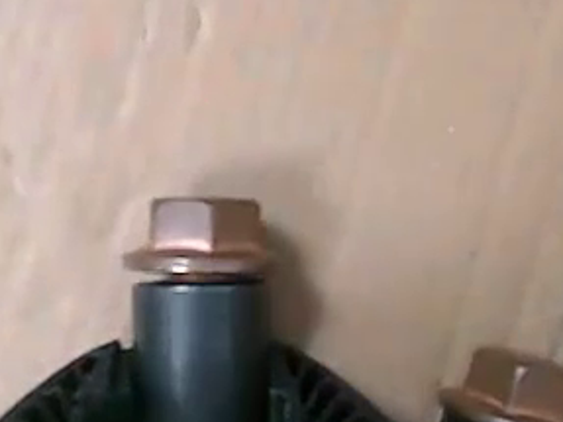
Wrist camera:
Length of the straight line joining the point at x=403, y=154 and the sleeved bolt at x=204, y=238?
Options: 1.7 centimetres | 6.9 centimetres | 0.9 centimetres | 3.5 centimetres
3.5 centimetres
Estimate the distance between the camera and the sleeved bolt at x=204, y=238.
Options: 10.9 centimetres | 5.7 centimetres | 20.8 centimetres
10.9 centimetres
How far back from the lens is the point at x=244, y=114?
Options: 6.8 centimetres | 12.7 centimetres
12.7 centimetres
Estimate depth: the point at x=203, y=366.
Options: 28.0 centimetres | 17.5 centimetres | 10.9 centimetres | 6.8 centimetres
10.9 centimetres
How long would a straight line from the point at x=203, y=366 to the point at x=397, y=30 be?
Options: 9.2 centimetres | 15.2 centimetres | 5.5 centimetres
5.5 centimetres
